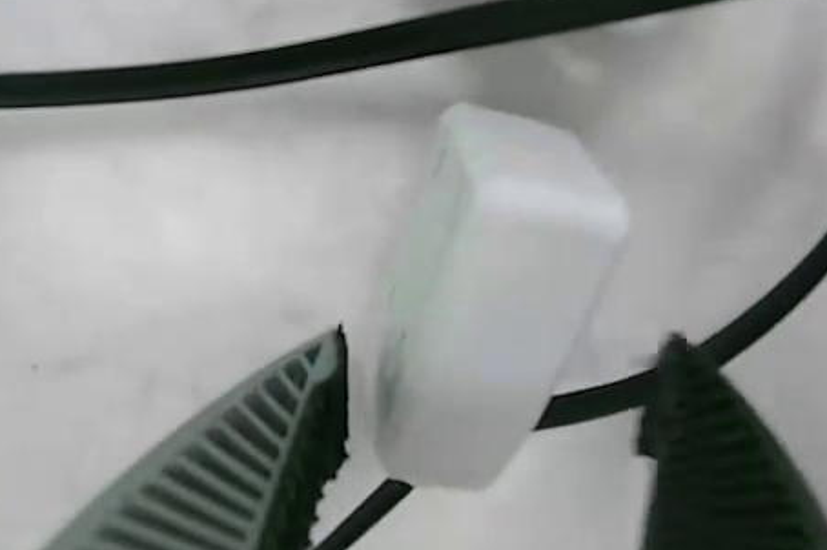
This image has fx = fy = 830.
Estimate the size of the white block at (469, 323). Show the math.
Actual size ≈ 5.0 cm
Edge pixels: (401, 479), (555, 128)
Size in pixels = √((555 - 401)² + (479 - 128)²) = 383 px
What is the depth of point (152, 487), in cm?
9.2
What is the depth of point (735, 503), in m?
0.09
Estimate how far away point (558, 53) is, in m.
0.11
